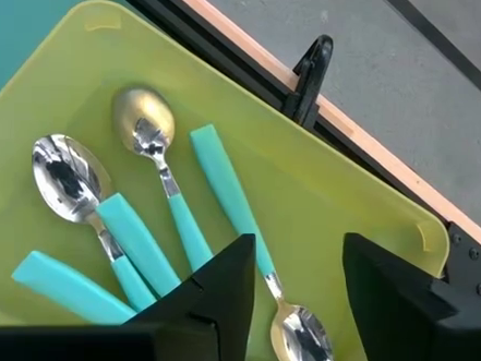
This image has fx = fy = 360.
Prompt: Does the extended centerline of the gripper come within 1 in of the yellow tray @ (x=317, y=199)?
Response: No

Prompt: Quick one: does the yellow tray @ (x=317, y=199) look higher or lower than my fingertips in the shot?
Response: Higher

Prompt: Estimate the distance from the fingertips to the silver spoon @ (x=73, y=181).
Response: Approximately 16.1 cm

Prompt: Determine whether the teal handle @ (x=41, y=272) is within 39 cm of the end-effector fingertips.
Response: Yes

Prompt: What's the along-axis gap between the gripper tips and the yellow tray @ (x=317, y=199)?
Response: Approximately 14.6 cm

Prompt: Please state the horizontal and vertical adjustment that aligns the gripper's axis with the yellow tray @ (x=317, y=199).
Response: 2.1 cm to the right / 3.8 cm down

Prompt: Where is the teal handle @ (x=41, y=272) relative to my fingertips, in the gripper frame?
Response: 13.9 cm to the left / 5.3 cm down / 7.1 cm forward

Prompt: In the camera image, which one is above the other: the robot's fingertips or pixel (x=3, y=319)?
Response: The robot's fingertips

